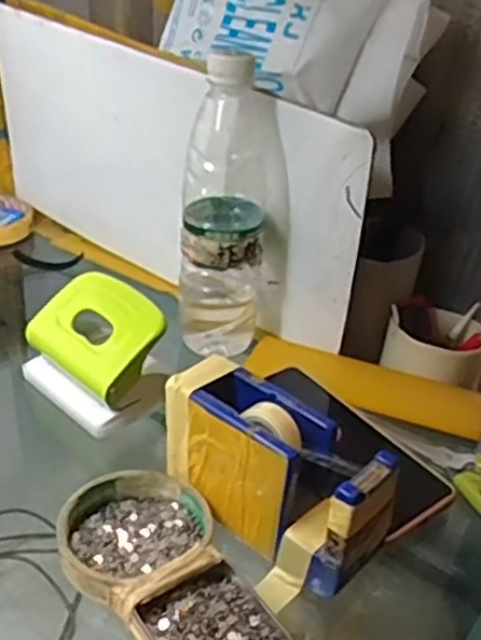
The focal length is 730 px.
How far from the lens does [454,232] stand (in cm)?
62.3

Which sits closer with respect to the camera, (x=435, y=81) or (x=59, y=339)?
(x=59, y=339)

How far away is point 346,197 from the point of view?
528 millimetres

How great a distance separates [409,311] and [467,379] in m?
0.07

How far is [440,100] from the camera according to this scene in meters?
0.60

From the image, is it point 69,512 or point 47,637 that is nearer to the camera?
point 69,512

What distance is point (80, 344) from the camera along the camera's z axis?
0.52 meters

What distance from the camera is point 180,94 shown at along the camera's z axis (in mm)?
568

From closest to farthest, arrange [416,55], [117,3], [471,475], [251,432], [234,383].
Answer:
[251,432], [234,383], [471,475], [416,55], [117,3]

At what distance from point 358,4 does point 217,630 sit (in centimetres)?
44.6

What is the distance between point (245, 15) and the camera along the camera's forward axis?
0.58 meters

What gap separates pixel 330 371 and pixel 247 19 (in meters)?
0.28

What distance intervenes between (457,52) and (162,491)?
40.6 centimetres

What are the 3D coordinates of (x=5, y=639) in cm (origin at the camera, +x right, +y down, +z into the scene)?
(-17.9, 24.4, 55.3)

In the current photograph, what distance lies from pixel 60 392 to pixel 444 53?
0.40 m

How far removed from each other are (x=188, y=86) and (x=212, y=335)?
193mm

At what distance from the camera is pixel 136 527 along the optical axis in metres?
0.43

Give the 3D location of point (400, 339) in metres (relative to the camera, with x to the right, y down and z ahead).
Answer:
(0.131, 0.016, 0.592)

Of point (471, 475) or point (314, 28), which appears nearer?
point (471, 475)

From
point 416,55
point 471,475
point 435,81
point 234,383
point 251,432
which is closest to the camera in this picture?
point 251,432

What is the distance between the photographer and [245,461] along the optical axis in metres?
0.40

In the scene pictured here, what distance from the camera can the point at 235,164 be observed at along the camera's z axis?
1.880 ft

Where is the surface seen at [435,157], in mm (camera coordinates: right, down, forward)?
(164, -136, 617)
